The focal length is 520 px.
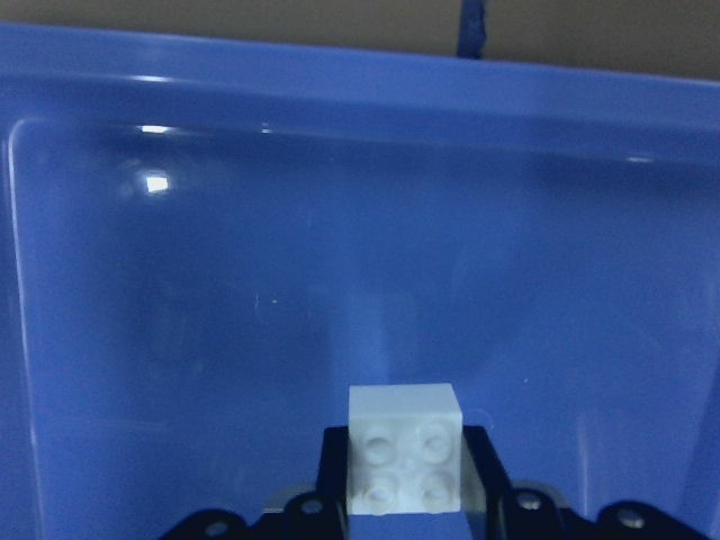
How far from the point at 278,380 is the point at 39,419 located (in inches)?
3.60

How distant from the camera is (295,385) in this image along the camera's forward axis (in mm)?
198

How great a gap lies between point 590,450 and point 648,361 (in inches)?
1.69

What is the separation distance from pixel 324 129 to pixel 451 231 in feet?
0.18

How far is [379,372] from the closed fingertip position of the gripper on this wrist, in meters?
0.04

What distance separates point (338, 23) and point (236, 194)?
6.5 cm

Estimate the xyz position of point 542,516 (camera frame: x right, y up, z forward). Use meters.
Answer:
(0.036, -0.050, 0.105)

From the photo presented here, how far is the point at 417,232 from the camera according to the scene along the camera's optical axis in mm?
185

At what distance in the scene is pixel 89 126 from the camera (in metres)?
0.17

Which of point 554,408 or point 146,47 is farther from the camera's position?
point 554,408

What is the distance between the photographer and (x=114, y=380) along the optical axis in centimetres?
19.4

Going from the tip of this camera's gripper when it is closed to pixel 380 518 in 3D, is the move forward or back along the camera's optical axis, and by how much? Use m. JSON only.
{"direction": "back", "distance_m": 0.052}

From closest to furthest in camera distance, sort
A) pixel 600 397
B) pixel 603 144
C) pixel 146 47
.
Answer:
pixel 146 47
pixel 603 144
pixel 600 397

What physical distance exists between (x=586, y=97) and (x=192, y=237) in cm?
13.3

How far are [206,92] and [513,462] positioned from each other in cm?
17.7

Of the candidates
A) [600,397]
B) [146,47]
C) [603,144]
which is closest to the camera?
[146,47]

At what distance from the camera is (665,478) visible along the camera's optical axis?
0.709ft

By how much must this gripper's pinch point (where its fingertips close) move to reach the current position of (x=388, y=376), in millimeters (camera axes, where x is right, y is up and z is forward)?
(-3, 18, 38)

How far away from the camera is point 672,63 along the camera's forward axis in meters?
0.17

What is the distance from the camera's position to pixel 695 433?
211 millimetres

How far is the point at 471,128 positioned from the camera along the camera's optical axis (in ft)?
0.56

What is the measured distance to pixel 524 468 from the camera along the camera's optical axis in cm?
21.2

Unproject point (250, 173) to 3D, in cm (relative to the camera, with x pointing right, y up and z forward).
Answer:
(-3.8, 3.3, 17.7)

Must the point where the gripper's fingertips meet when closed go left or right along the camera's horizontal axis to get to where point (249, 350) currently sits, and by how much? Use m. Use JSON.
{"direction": "left", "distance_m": 0.055}

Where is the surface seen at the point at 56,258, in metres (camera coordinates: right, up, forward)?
(-0.107, 0.005, 0.181)

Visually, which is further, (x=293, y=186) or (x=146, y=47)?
(x=293, y=186)

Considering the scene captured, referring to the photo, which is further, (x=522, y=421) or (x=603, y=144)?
(x=522, y=421)
